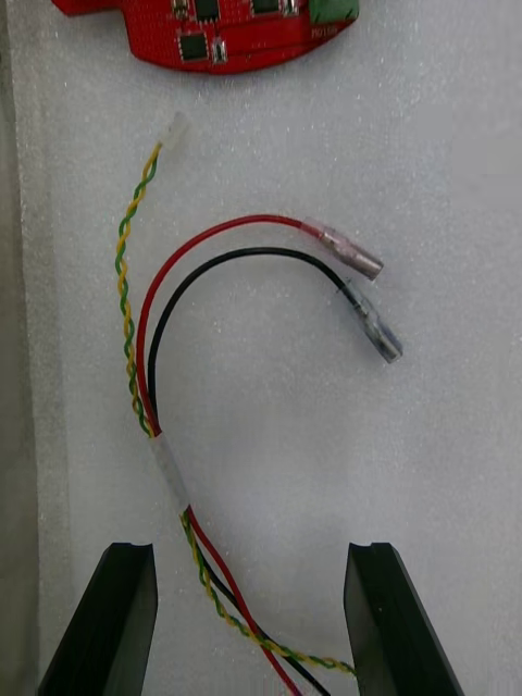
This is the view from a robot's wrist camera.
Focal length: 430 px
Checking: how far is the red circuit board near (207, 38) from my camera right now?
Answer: 100 mm
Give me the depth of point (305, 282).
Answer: 113 mm
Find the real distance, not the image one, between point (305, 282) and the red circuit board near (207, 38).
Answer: 62 mm
